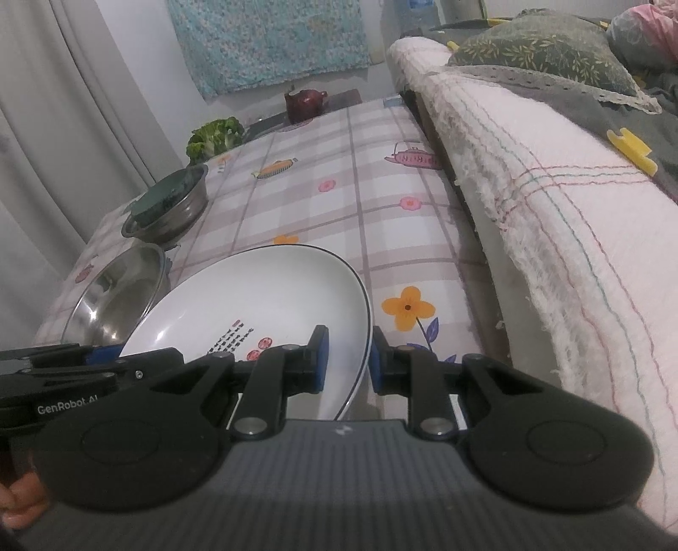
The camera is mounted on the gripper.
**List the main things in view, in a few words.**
White dish, metal bowls, leafy greens, tablecloth, cushion, curtain

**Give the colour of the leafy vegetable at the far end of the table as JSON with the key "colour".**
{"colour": "green"}

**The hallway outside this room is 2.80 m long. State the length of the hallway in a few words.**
2.80 m

**How much deeper does the spot at x=289, y=293 sit in the image than the pale woven throw at x=551, y=221?**
0.044 m

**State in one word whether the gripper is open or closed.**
Open

